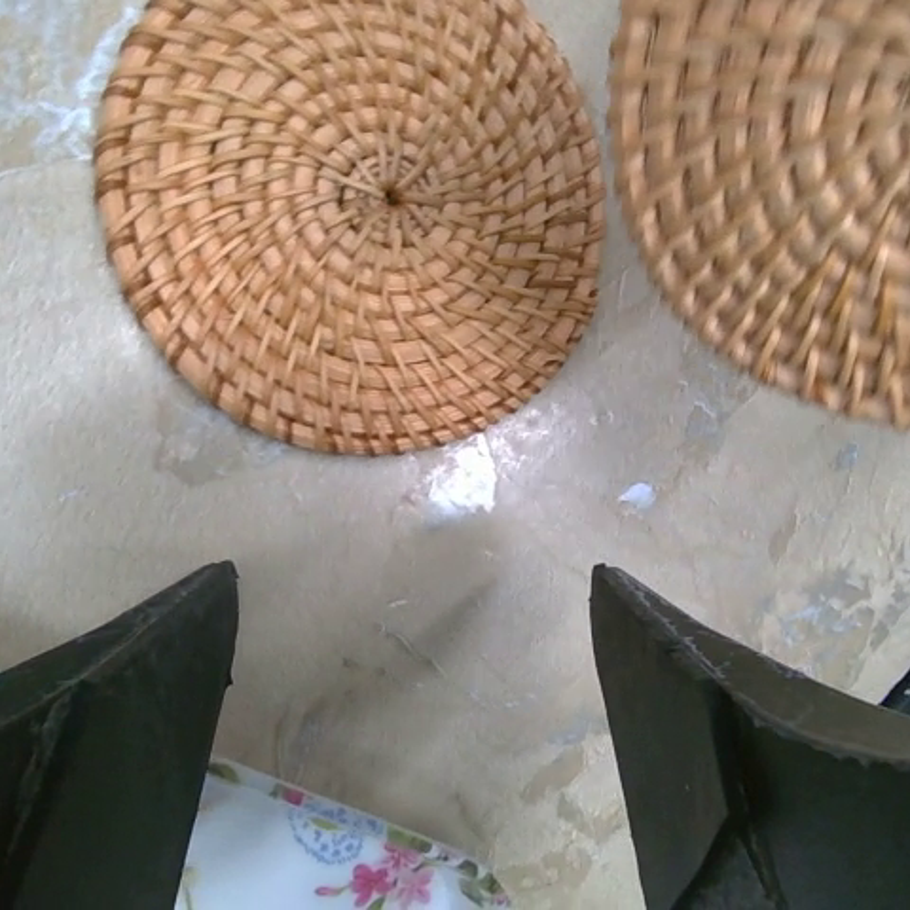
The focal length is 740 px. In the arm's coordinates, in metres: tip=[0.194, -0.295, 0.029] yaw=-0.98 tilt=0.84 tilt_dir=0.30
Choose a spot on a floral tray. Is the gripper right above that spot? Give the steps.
Floral tray: at (273, 844)
Going straight down, the gripper lands at: (390, 567)
Offset right in the image ≈ -0.027 m
Offset up in the image ≈ -0.058 m
Image right, in the arm's axes = (cos(yaw), sin(yaw)) = (cos(-0.98), sin(-0.98)) = (0.557, -0.830)
Image up, in the arm's axes = (-sin(yaw), cos(yaw)) = (0.830, 0.557)
Move = offset right · image right + offset up · image up = -0.027 · (0.557, -0.830) + (-0.058) · (0.830, 0.557) = (-0.063, -0.010) m
Target = tip + move = (0.194, -0.295) + (-0.063, -0.010) = (0.131, -0.305) m
Length of the move = √((-0.063)² + (-0.010)²) = 0.064 m
Lined up (within 0.02 m)? 0.064 ≥ 0.02, so no
